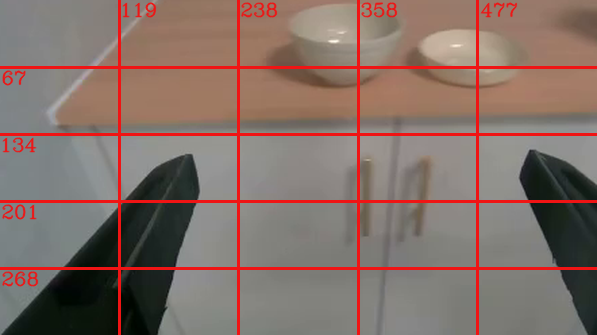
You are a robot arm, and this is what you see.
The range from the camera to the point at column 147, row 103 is 51.5 cm.
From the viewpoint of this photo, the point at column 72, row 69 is 55.0 cm away.
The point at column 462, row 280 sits 70.5 cm from the camera.
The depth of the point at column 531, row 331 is 79.3 cm.
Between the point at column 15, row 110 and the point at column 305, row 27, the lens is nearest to the point at column 15, row 110.
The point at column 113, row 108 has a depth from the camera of 50.9 cm.
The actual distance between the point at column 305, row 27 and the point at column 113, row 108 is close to 25.6 cm.
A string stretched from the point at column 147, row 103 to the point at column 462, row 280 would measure 54.6 cm.
